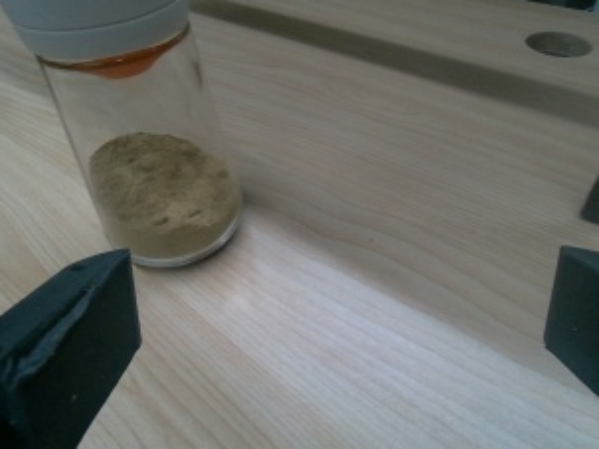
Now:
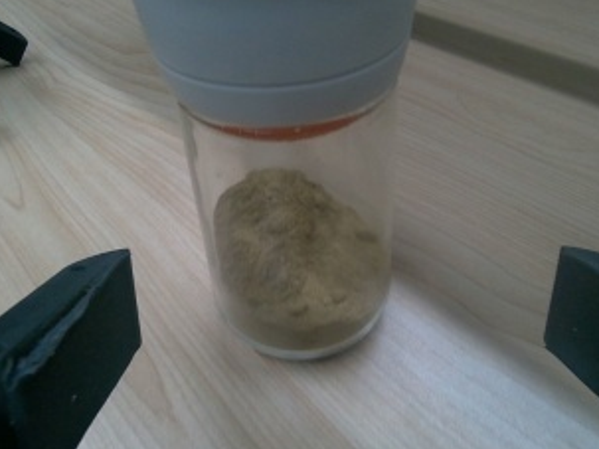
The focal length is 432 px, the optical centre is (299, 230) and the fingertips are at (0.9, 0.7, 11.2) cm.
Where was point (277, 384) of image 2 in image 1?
[153, 287]
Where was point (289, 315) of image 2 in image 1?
[152, 224]
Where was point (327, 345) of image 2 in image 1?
[189, 252]
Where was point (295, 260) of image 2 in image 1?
[162, 190]
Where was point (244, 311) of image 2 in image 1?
[116, 224]
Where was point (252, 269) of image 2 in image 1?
[125, 196]
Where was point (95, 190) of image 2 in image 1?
[13, 171]
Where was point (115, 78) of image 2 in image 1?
[34, 85]
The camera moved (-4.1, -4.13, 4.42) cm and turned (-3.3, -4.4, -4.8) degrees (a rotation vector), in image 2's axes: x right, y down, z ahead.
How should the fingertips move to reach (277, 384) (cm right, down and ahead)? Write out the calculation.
Same point in image 1: (153, 287)
Lens distortion: small
With the camera's turn undone = (153, 287) rotated by (3.3, 4.4, 4.8) degrees = (187, 250)
Disparity in y = 250 - 384 = -134 px
Pixels from centre = 250 - 230 = 20 px
Depth = (focal length · move down - pixels from centre · move ahead) / disparity = (432 · (-4.13) - 20 · 4.42) / (-134) = (-1784.16 - 88.4) / (-134) = -1872.56 / (-134) = 14.0 cm
Right of the camera = (x - centre x) · depth / focal length = (277 - 299) · 14.0 / 432 = -0.7 cm
Down from the camera = (y - centre y) · depth / focal length = (384 - 230) · 14.0 / 432 = 5.0 cm
Offset = (right, down, depth) - fingertips = (-0.7, 5.0, 14.0) - (0.9, 0.7, 11.2) = (-1.6, 4.3, 2.8) cm
Between the fingers? no
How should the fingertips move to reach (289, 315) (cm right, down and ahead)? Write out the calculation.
Same point in image 1: (152, 224)
Lens distortion: small
With the camera's turn undone = (152, 224) rotated by (3.3, 4.4, 4.8) degrees = (190, 189)
Disparity in y = 189 - 315 = -126 px
Pixels from centre = 189 - 230 = -41 px
Depth = (focal length · move down - pixels from centre · move ahead) / disparity = (432 · (-4.13) - (-41) · 4.42) / (-126) = (-1784.16 - (-181.22)) / (-126) = -1602.94 / (-126) = 12.7 cm
Right of the camera = (x - centre x) · depth / focal length = (289 - 299) · 12.7 / 432 = -0.3 cm
Down from the camera = (y - centre y) · depth / focal length = (315 - 230) · 12.7 / 432 = 2.5 cm
Offset = (right, down, depth) - fingertips = (-0.3, 2.5, 12.7) - (0.9, 0.7, 11.2) = (-1.2, 1.8, 1.5) cm
Between the fingers? no
